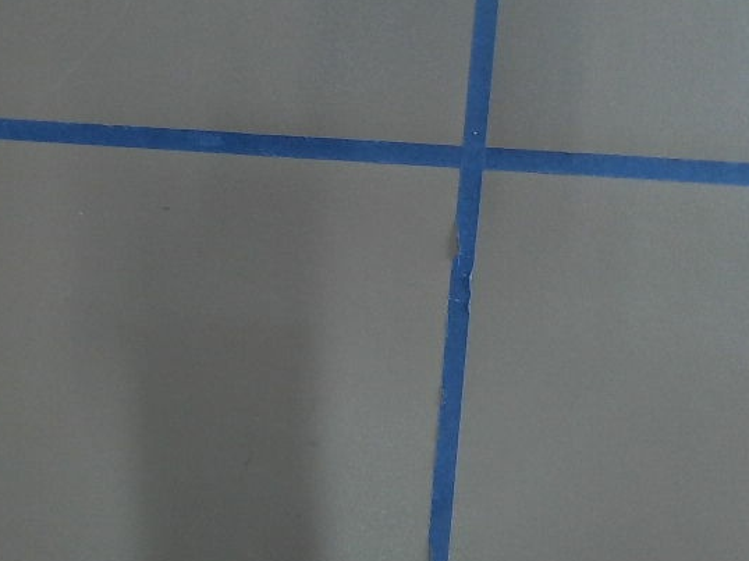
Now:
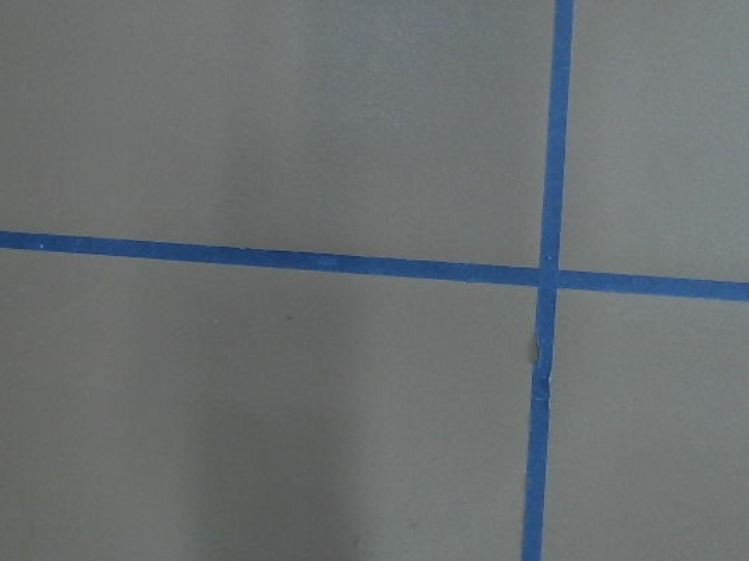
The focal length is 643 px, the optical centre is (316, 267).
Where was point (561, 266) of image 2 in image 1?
[489, 143]
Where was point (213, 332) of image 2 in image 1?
[79, 225]
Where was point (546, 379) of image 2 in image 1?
[466, 277]
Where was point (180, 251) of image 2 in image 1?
[36, 129]
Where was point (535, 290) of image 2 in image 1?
[457, 172]
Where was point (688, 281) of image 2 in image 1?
[639, 160]
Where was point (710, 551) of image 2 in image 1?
[647, 471]
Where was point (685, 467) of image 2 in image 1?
[624, 377]
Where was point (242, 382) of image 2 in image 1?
[115, 284]
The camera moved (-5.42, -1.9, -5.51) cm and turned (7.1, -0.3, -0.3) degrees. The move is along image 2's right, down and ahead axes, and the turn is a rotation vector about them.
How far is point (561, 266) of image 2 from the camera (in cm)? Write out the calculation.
Match in image 1: (489, 143)
Lens distortion: small
With the camera's turn undone = (489, 143) rotated by (-7.1, 0.3, 0.3) degrees = (490, 225)
Shift in x = 490 - 561 = -71 px
Pixels from centre = 490 - 316 = 174 px
Depth = (focal length * move right - pixels from centre * move ahead) / shift = (643 * (-5.42) - 174 * (-5.51)) / (-71) = (-3485.06 - (-958.74)) / (-71) = -2526.32 / (-71) = 35.6 cm
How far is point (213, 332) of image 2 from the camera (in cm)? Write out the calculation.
Match in image 1: (79, 225)
Lens distortion: small
With the camera's turn undone = (79, 225) rotated by (-7.1, 0.3, 0.3) degrees = (83, 304)
Shift in x = 83 - 213 = -130 px
Pixels from centre = 83 - 316 = -233 px
Depth = (focal length * move right - pixels from centre * move ahead) / shift = (643 * (-5.42) - (-233) * (-5.51)) / (-130) = (-3485.06 - 1283.83) / (-130) = -4768.89 / (-130) = 36.7 cm
